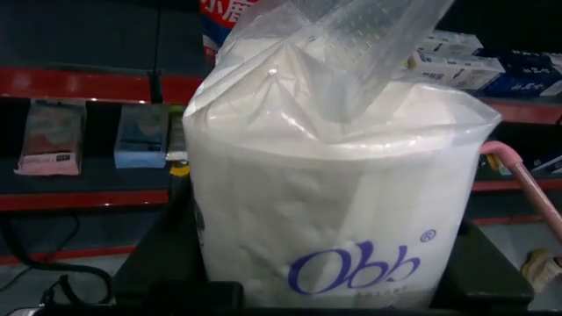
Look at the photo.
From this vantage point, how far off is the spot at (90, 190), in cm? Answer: I'd say 70.9 cm.
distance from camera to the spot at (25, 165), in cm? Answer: Roughly 66.7 cm.
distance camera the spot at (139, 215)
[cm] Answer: 105.5 cm, roughly.
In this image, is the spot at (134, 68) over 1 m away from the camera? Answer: No.
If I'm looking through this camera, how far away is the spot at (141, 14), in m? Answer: It's about 0.447 m away.
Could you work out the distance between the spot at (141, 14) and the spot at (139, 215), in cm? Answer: ~80.4 cm
